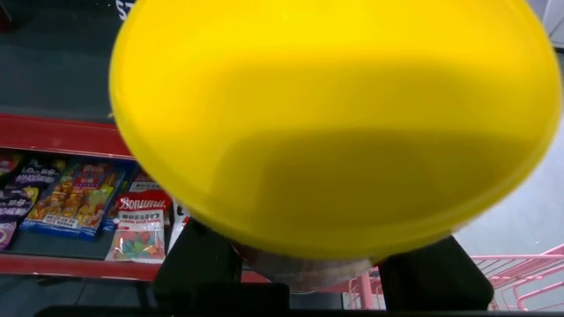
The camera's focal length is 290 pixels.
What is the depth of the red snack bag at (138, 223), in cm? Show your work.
Actual size: about 15.8 cm
Edge pixels: (135, 260), (142, 192)
Size in pixels = sqrt((142 - 135)^2 + (260 - 192)^2) = 68 px
Depth = focal length * actual size / size in pixels = 290 * 15.8 / 68 = 67.4 cm
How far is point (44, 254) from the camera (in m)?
0.635
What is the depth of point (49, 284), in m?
0.944
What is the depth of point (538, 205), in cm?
130.5
